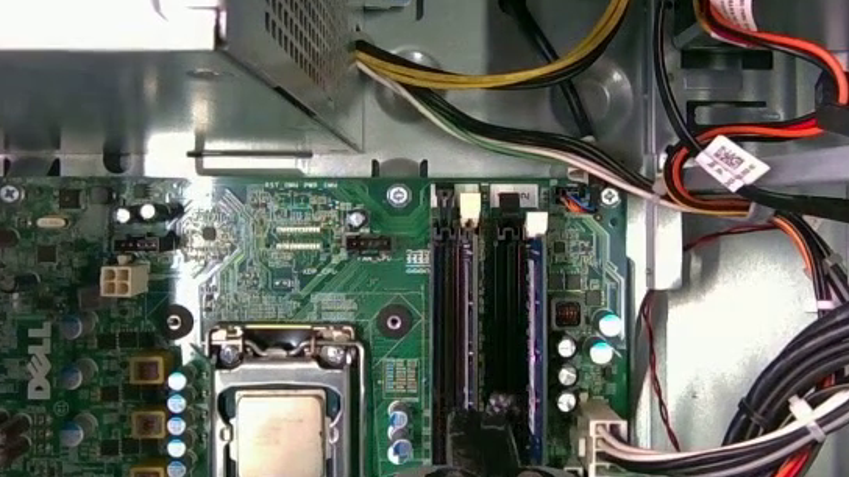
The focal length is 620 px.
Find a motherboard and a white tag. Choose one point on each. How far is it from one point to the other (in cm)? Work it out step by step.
Motherboard: pixel (178, 354), depth ≈ 21.1 cm
White tag: pixel (721, 159), depth ≈ 14.5 cm
Gap in the image plane ≈ 16.9 cm
Depth gap = 21.1 − 14.5 = 6.6 cm
Straight-line distance = √(gap in the image plane² + depth gap²) = √(16.9² + 6.6²) = 18.1 cm
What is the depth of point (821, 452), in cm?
23.6
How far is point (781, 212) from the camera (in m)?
0.188
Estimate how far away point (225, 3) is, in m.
0.073
